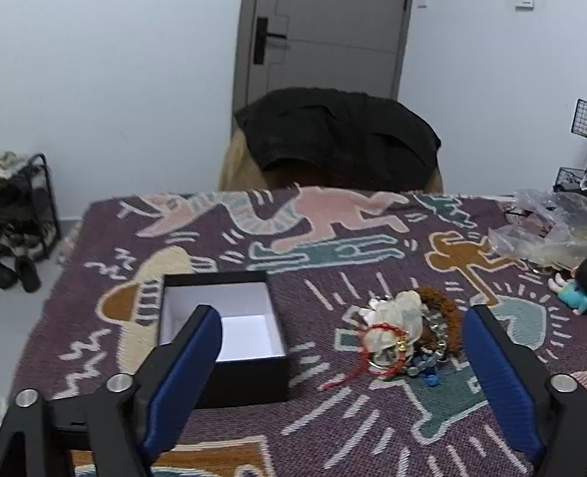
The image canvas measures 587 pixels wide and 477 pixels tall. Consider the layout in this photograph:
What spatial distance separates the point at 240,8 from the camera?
4.711 feet

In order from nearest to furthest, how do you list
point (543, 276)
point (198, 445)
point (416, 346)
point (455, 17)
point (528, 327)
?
point (198, 445)
point (416, 346)
point (528, 327)
point (543, 276)
point (455, 17)

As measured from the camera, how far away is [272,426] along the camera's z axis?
0.878 ft

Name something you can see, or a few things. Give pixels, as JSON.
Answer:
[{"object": "black box", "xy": [226, 337]}]

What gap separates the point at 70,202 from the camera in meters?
1.711

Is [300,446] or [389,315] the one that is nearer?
[300,446]

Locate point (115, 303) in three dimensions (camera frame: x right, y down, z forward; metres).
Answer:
(-0.205, 0.076, 0.373)

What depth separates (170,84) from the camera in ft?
5.124

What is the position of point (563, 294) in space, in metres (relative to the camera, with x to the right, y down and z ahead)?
(0.379, 0.090, 0.406)

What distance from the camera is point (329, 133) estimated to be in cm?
78.8

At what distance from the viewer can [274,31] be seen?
1.534 metres

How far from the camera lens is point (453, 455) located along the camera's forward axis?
0.778ft

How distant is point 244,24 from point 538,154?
1.384 m

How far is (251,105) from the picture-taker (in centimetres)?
81.4

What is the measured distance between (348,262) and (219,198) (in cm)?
24.6

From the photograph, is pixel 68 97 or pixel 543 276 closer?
pixel 543 276

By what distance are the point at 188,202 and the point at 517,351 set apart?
553mm

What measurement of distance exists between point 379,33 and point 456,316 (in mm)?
1739
